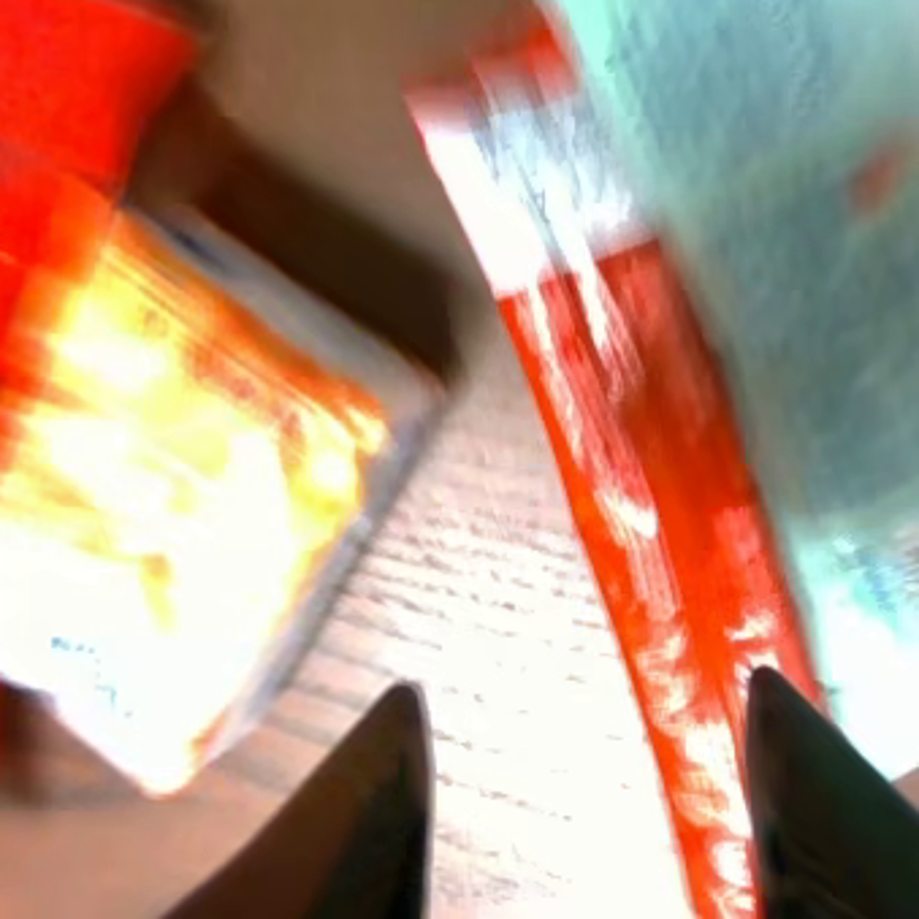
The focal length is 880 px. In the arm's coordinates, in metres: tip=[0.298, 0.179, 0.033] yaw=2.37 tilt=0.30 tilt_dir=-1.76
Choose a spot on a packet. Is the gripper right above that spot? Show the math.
Packet: at (201, 426)
Where the gripper would land: (607, 614)
Error right in the picture ~ -0.050 m
Error up in the picture ~ 0.030 m
Picture right, in the arm's axes = (cos(yaw), sin(yaw)) = (cos(2.37), sin(2.37)) = (-0.717, 0.697)
Picture up, in the arm's axes = (-sin(yaw), cos(yaw)) = (-0.697, -0.717)
Move = error right * picture right + error up * picture up = -0.050 * (-0.717, 0.697) + 0.030 * (-0.697, -0.717) = (0.015, -0.056) m
Goal = tip + move = (0.298, 0.179) + (0.015, -0.056) = (0.313, 0.123) m
Length of the move = sqrt(0.015**2 + (-0.056)**2) = 0.058 m
Lined up (within 0.02 m)? 0.058 >= 0.02, so no
